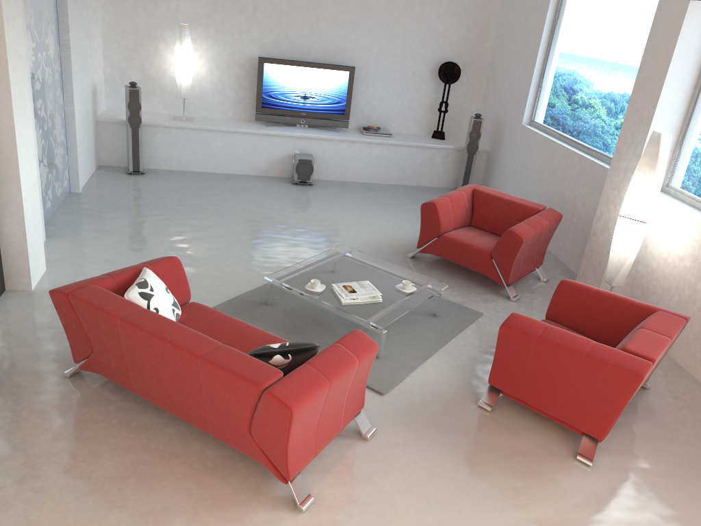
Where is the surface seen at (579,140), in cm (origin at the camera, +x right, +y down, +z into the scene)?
(261, -139, 692)

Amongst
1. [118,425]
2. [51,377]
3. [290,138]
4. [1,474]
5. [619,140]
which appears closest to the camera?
[1,474]

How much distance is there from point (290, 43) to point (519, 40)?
315 centimetres

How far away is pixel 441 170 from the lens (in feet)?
29.8

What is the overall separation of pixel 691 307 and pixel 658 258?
1.92 feet

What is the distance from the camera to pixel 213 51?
8.42 metres

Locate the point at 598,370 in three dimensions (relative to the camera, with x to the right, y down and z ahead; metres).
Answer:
(1.50, 0.65, 3.66)

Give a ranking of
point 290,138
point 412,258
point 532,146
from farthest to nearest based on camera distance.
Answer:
point 290,138 > point 532,146 > point 412,258

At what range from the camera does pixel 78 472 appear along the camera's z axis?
325 cm

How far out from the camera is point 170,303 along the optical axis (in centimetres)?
393

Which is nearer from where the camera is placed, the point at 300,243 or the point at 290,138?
the point at 300,243

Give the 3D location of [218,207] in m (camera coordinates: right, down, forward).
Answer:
(-1.58, -0.66, 7.25)

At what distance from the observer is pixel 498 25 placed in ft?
29.1

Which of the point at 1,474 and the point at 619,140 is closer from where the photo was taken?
the point at 1,474

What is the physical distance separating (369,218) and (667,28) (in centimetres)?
371

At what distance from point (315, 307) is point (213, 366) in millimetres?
2221

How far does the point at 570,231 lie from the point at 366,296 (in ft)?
10.2

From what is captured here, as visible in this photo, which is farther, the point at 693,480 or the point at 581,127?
the point at 581,127

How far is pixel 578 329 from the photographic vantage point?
4.59 metres

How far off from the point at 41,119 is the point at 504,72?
5993 mm

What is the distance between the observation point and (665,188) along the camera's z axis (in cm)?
549

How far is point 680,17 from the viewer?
16.3 ft

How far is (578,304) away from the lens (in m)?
4.59
